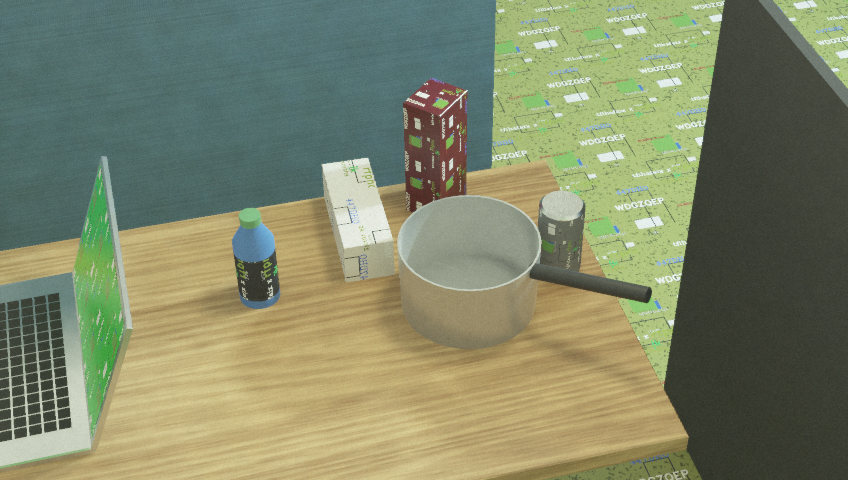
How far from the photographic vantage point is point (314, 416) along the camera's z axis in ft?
5.802

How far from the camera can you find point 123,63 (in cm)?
224.3

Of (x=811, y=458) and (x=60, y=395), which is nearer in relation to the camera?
(x=60, y=395)

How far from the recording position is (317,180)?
2508 millimetres

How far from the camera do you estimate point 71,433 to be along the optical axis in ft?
5.697

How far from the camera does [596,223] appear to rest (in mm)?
3091

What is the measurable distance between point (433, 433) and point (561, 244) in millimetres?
348

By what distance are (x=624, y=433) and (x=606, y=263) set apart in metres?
1.273

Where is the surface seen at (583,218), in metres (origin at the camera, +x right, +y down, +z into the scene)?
(0.227, -0.031, 1.899)

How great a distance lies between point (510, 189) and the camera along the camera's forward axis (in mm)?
2116

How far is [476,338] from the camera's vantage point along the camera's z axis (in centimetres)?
184.2

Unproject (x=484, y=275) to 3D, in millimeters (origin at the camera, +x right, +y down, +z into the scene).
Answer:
(89, 52, 1962)

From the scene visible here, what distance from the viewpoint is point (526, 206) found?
2.084m

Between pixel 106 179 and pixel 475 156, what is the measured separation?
92.3 cm

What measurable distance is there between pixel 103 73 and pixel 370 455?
0.901 metres

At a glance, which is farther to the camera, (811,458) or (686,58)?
(686,58)

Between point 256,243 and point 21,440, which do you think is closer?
point 21,440

